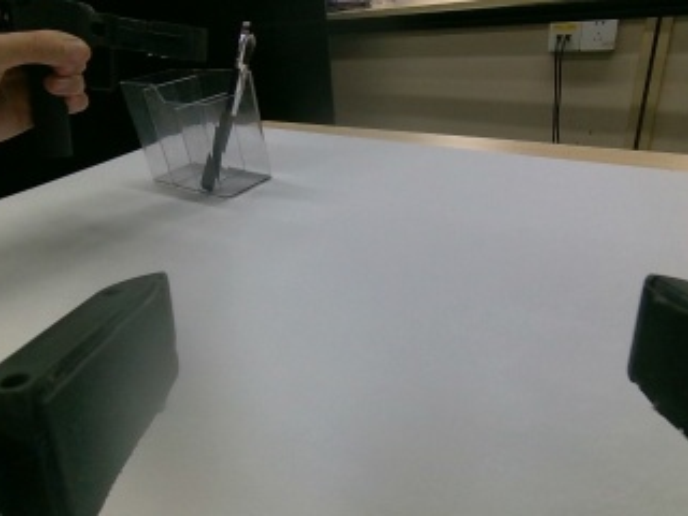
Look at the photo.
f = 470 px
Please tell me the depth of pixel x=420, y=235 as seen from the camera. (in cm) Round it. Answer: 33
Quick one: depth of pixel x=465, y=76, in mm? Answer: 1478
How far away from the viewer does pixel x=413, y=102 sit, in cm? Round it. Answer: 162
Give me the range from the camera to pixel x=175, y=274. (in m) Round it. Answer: 0.32
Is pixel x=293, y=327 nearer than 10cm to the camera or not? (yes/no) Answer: no
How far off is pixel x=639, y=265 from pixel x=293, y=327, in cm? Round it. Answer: 20
